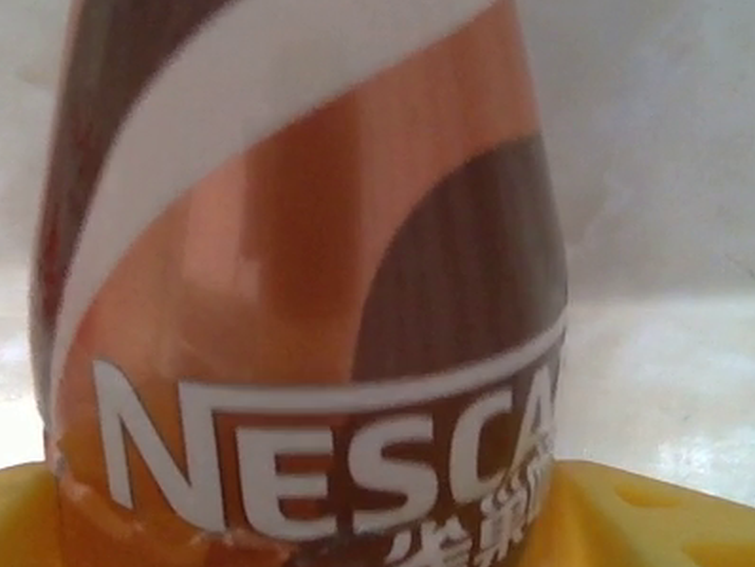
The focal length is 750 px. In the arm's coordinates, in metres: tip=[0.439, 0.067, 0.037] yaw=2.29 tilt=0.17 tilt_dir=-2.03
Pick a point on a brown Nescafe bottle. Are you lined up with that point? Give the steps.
Brown Nescafe bottle: pixel (302, 275)
Where the gripper would land: (305, 498)
Gap right in the image ≈ 0.001 m
Gap up in the image ≈ 0.038 m
Image right, in the arm's axes = (cos(yaw), sin(yaw)) = (cos(2.29), sin(2.29)) = (-0.659, 0.752)
Image up, in the arm's axes = (-sin(yaw), cos(yaw)) = (-0.752, -0.659)
Move = gap right × image right + gap up × image up = 0.001 × (-0.659, 0.752) + 0.038 × (-0.752, -0.659) = (-0.029, -0.024) m
Goal = tip + move = (0.439, 0.067) + (-0.029, -0.024) = (0.410, 0.043) m
Distance to move = √((-0.029)² + (-0.024)²) = 0.038 m
Lined up (within 0.02 m)? 0.038 ≥ 0.02, so no
